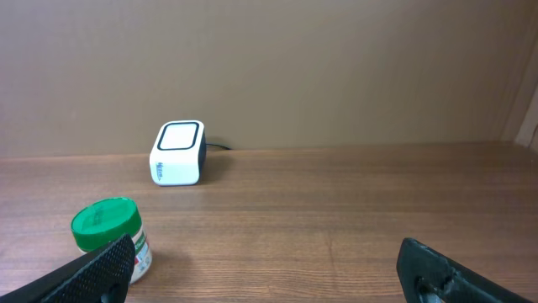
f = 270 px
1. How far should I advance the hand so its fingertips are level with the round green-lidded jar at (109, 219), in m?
Around 0.159 m forward.
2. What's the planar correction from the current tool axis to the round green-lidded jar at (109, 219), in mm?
Aligning the claw with the round green-lidded jar at (109, 219) in the gripper frame takes 168 mm to the left and 115 mm down.
